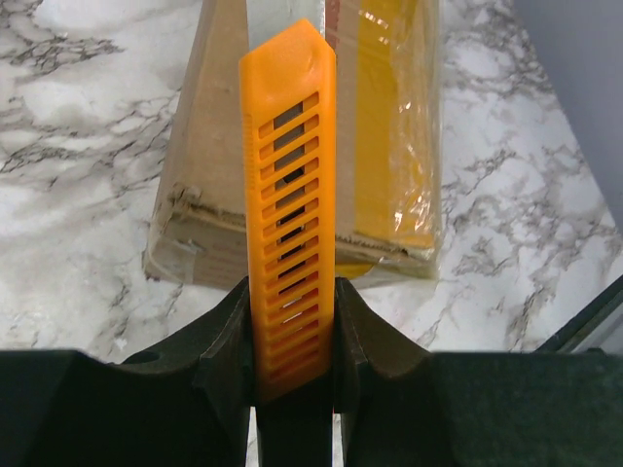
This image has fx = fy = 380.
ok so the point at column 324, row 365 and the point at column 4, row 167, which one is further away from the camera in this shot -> The point at column 4, row 167
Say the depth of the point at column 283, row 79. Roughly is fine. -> 3 in
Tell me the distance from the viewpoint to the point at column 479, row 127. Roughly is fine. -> 18 in
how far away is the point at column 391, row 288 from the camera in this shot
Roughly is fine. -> 13 in
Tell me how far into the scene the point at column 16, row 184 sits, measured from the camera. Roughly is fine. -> 9 in
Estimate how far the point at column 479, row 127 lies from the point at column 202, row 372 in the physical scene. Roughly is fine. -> 18 in
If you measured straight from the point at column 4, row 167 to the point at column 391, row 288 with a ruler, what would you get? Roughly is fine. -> 12 in
